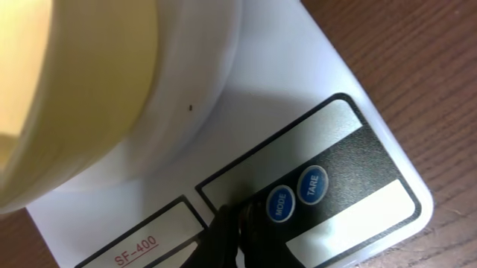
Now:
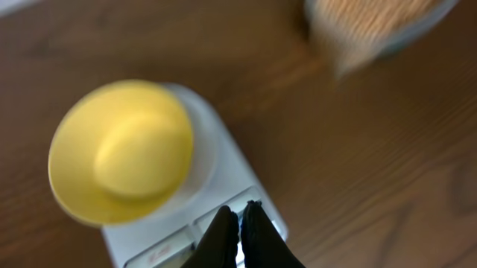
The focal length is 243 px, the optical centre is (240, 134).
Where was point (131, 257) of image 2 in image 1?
[88, 257]
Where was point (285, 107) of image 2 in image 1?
out of view
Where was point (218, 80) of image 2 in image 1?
out of view
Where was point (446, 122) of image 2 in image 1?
out of view
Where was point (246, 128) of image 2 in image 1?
out of view
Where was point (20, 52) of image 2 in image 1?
out of view
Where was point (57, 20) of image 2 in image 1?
out of view
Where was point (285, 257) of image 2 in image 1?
on the gripper
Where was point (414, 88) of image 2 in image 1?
out of view
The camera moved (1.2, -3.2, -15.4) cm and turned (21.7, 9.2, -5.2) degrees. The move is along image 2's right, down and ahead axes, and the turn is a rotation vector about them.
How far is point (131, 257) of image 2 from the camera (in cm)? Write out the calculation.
In image 1: (88, 257)
Lens distortion: small
With the camera's turn undone = (88, 257) rotated by (-21.7, -9.2, 5.2) degrees = (-70, 421)
Disparity in x = -70 − 131 = -201 px
Pixels from centre = -70 − 240 = -310 px
Depth = (focal length × move right − pixels from centre × move ahead) / disparity = (243 × 1.2 − (-310) × (-15.4)) / (-201) = (291.6 − 4774) / (-201) = -4482.4 / (-201) = 22.3 cm
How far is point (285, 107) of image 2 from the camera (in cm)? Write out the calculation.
In image 1: out of view, so can't triangulate
Depth by eye ≈ 29.5 cm
